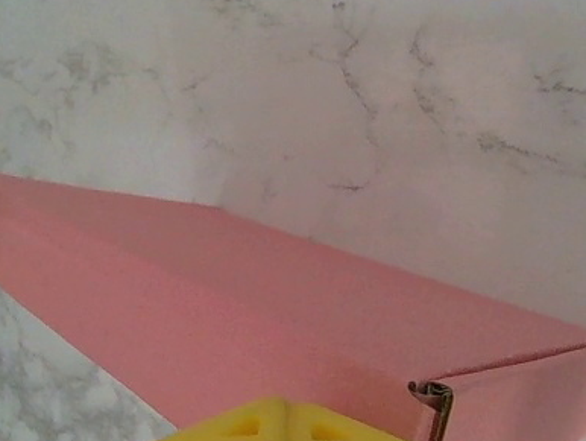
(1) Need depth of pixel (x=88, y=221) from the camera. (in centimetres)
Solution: 17.2 cm
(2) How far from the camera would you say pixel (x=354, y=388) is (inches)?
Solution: 3.8 in
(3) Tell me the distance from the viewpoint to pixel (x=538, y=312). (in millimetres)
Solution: 207 mm
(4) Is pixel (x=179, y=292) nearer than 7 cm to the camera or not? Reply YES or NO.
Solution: NO
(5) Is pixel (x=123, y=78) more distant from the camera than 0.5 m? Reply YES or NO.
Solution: NO
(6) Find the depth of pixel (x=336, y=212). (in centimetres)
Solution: 26.6 cm
